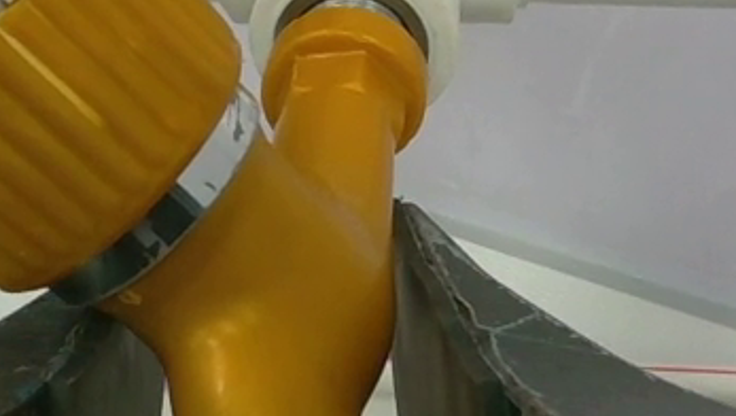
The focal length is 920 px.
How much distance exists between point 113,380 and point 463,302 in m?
0.038

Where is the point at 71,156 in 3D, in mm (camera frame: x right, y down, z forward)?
(-25, -4, 76)

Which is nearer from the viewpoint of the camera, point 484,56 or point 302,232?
point 302,232

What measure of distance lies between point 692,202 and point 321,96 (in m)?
0.513

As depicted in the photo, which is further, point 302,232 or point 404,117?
point 404,117

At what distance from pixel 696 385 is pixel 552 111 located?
186 millimetres

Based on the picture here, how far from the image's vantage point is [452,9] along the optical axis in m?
0.163

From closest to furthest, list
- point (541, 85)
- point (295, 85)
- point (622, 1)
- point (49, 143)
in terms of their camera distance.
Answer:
point (49, 143), point (295, 85), point (622, 1), point (541, 85)

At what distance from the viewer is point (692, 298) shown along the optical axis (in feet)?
2.081

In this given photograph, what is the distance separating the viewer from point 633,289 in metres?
0.643

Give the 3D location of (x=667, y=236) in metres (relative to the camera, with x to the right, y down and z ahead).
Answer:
(0.194, 0.017, 0.623)

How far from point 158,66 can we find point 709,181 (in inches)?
21.86

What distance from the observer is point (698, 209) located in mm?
602

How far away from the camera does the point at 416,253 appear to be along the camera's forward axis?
120mm

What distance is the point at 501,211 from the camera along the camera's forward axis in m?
0.676

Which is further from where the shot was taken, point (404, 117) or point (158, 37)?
point (404, 117)

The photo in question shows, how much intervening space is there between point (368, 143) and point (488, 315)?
37mm

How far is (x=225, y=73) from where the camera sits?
8.5cm

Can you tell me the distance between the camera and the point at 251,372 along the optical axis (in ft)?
0.306

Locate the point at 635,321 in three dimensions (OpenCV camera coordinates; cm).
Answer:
(17.1, 7.1, 61.9)

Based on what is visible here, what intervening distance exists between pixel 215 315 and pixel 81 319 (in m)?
0.014

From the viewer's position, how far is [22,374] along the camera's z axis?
79mm

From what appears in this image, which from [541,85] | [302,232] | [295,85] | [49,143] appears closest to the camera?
[49,143]
